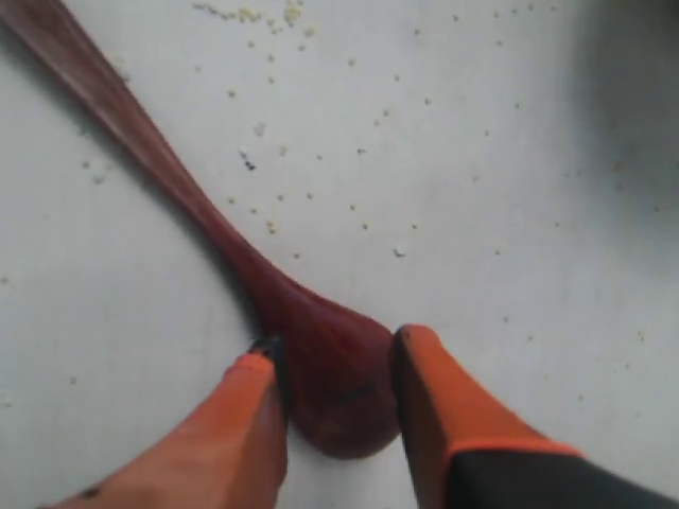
How far into the scene is the wooden spoon near x=160, y=159, counting from the camera?
5.1 in
Guess how far the tabletop near x=477, y=159 is from the lens.
6.4 in
Is it the case that the surface at x=537, y=435 lies farther from the camera than the surface at x=333, y=92? Return a boolean.
False
Is the surface at x=350, y=121 or is the surface at x=550, y=222 the farther one from the camera?
The surface at x=550, y=222
Estimate the distance from the camera to the surface at x=591, y=281.
7.2 in
From the camera, how far is the surface at x=650, y=257?
7.5 in
How far does the surface at x=466, y=431 lie from the point of view of this shot?
3.1 in
What's the straight distance from the wooden spoon near x=160, y=159 over to the tabletop near x=477, y=159?
3.6 in
